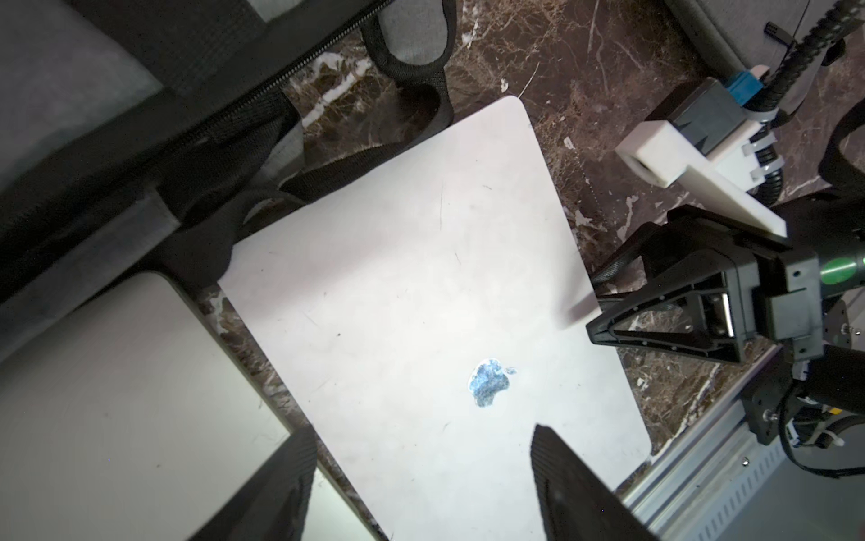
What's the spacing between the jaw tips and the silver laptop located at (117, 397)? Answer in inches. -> 5.9 inches
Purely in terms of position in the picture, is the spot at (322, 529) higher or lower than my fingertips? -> lower
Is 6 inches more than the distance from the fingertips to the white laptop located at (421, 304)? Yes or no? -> yes
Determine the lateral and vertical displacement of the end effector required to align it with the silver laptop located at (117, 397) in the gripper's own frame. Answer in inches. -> left: 5.6 inches, then down: 1.0 inches
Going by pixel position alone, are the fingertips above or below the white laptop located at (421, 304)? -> below
